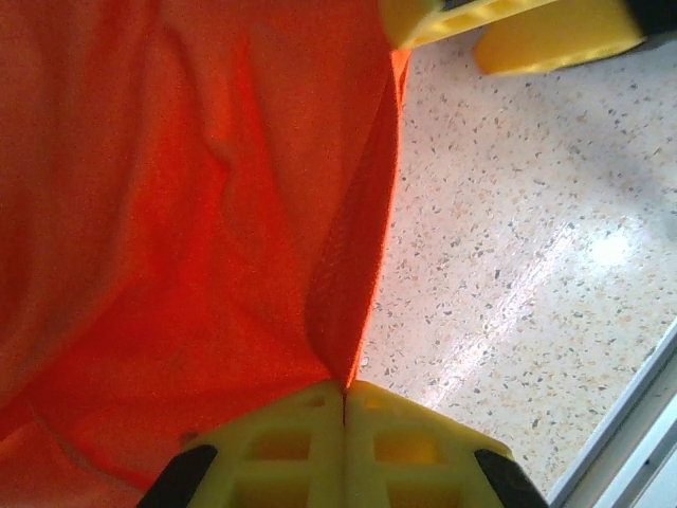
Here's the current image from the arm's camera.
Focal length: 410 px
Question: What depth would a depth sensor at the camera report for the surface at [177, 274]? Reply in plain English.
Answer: 20.5 centimetres.

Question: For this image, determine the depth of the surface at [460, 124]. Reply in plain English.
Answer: Somewhere near 21.9 centimetres.

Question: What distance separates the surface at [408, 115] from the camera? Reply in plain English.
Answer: Somewhere near 21.9 centimetres.

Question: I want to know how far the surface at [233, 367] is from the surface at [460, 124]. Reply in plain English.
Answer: 17.2 centimetres

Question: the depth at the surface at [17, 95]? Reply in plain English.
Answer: 20.2 centimetres.

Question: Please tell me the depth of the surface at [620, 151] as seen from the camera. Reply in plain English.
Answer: The surface at [620, 151] sits about 22.2 centimetres away.

